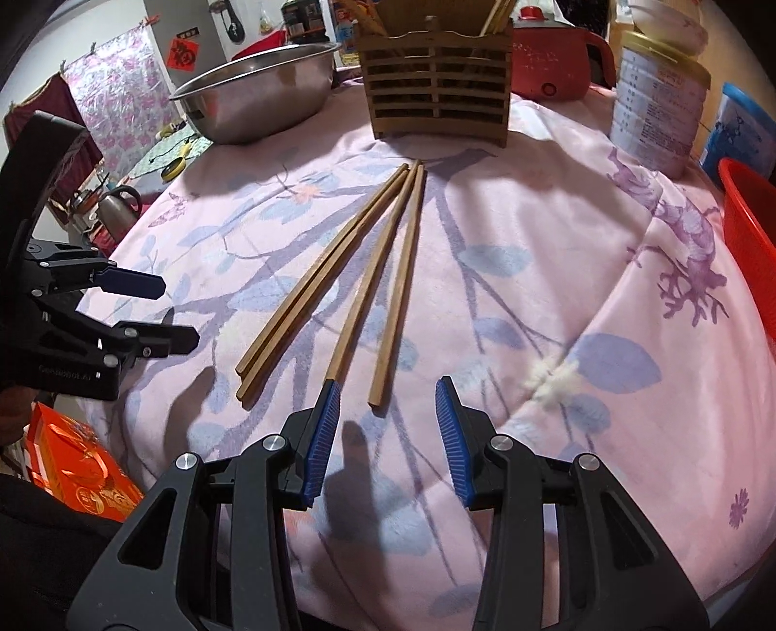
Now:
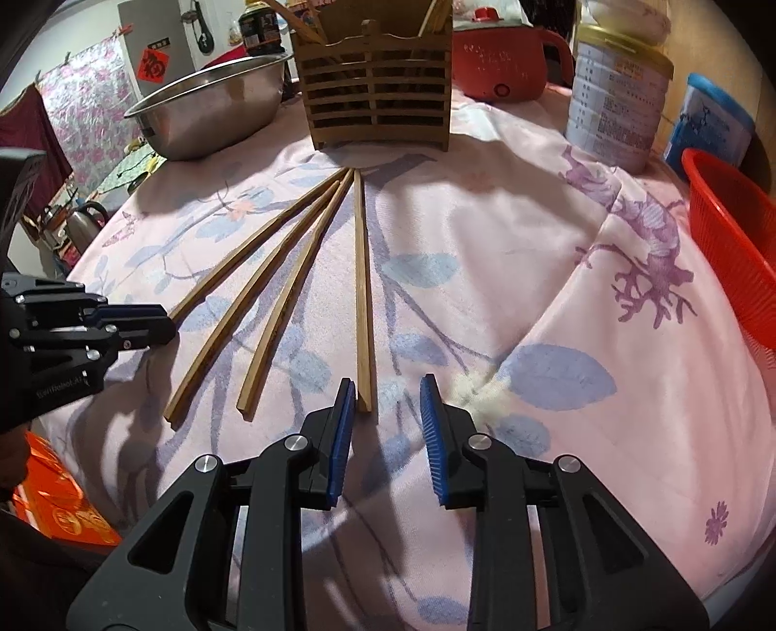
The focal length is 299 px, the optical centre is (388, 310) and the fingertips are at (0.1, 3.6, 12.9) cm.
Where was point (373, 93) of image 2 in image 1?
[435, 87]
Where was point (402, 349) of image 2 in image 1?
[485, 331]
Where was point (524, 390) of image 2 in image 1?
[589, 373]
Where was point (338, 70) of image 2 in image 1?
[401, 62]
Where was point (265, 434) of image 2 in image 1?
[353, 412]
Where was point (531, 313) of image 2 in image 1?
[592, 306]
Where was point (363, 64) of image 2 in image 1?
[426, 59]
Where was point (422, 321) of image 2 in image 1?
[501, 307]
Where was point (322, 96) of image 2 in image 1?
[384, 87]
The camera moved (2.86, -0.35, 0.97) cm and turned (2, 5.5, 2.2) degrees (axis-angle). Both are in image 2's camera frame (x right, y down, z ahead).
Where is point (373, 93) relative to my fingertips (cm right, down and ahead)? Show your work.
In image 1: (435, 87)
Lens distortion: too large to triangulate
Estimated depth ~ 21.9 cm
Right of the camera ~ -1.4 cm
Down from the camera ~ -19.7 cm
Offset = (right, down, depth) - fingertips = (-1.4, -19.7, 21.9) - (0.1, 3.6, 12.9) = (-1.5, -23.3, 9.0) cm
Between the fingers? no
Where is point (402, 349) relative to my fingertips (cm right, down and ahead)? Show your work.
In image 1: (485, 331)
Lens distortion: too large to triangulate
Estimated depth ~ 14.0 cm
Right of the camera = (x - centre x) * depth / focal length = (402 - 388) * 14.0 / 299 = 0.7 cm
Down from the camera = (y - centre y) * depth / focal length = (349 - 310) * 14.0 / 299 = 1.8 cm
Offset = (right, down, depth) - fingertips = (0.7, 1.8, 14.0) - (0.1, 3.6, 12.9) = (0.6, -1.8, 1.1) cm
Between the fingers? no
